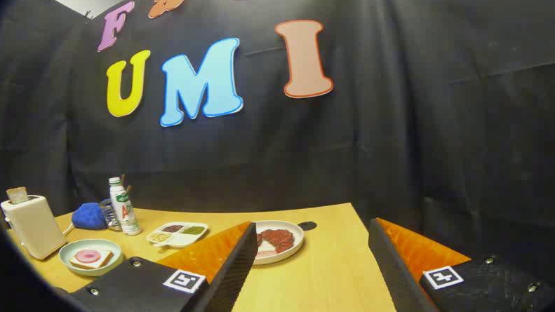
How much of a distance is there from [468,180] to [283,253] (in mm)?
583

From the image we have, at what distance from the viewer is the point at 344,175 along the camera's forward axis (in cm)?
67.1

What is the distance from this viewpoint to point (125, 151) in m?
0.837

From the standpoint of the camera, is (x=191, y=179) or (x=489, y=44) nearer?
(x=489, y=44)

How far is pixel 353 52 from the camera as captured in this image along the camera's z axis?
0.613m

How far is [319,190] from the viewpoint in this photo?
686 mm

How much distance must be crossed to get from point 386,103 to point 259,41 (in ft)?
1.542

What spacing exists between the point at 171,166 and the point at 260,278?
0.595 metres

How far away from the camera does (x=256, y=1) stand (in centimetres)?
65.8

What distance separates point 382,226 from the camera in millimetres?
128

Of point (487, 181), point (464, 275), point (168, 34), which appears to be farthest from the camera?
point (168, 34)

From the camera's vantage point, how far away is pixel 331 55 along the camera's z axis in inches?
25.51

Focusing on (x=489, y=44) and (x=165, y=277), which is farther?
(x=489, y=44)

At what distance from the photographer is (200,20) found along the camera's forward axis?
27.99 inches

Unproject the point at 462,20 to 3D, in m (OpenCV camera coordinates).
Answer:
(0.485, -0.413, 0.358)

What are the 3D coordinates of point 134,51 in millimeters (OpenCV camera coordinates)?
(-676, -501, 786)

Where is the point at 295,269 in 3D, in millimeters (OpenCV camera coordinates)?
(21, 224, 349)

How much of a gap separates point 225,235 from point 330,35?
739 millimetres

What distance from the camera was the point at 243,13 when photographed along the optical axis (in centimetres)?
67.3

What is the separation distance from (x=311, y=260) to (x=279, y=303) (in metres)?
0.130

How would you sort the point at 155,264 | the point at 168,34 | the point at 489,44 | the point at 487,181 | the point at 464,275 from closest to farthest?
the point at 464,275, the point at 155,264, the point at 489,44, the point at 487,181, the point at 168,34

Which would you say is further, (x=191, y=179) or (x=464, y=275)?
(x=191, y=179)

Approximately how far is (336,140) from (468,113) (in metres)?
0.407
